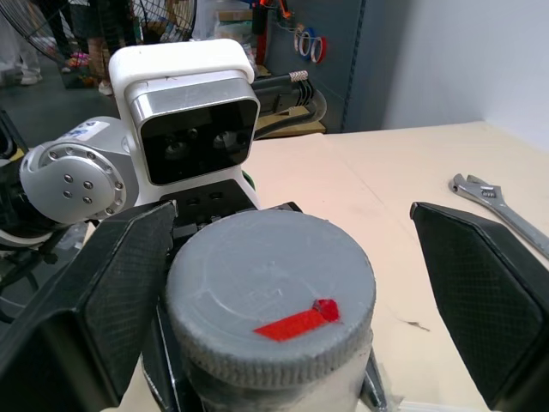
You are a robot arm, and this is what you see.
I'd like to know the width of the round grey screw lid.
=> Roughly 4.4 centimetres.
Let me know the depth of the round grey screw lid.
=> Roughly 7.2 centimetres.
